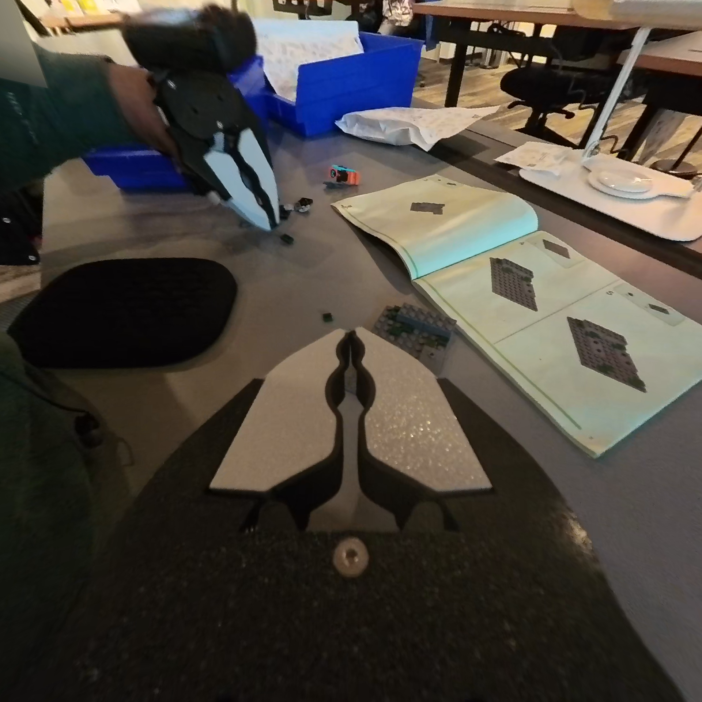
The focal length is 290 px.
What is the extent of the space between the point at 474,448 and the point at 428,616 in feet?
0.126

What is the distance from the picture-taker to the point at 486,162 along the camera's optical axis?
1.533 ft

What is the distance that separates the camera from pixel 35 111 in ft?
0.865

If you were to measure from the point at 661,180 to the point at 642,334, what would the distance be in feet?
1.046

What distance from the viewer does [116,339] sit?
24.2cm

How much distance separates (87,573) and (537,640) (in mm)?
225

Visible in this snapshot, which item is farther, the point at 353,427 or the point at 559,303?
the point at 559,303

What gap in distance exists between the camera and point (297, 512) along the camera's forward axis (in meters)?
0.071

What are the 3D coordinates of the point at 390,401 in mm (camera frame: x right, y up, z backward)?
(12, -15, -87)

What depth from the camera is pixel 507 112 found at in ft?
9.157

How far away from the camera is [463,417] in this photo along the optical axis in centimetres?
8.2

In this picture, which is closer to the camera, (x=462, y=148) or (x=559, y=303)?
(x=559, y=303)

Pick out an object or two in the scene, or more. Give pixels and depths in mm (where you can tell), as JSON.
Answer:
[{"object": "open instruction booklet", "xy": [532, 304], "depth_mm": 269}, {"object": "grey lego baseplate", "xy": [414, 330], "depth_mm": 253}, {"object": "white paper bag", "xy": [410, 121]}]

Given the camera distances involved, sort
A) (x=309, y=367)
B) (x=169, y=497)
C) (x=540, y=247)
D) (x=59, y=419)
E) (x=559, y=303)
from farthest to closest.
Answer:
(x=540, y=247) → (x=559, y=303) → (x=59, y=419) → (x=309, y=367) → (x=169, y=497)

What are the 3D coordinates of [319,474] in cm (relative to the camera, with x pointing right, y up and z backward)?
(-0.7, -2.9, -6.8)

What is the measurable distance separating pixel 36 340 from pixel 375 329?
0.927 ft

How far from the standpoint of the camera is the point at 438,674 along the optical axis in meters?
0.038

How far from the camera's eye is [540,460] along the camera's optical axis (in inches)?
7.42
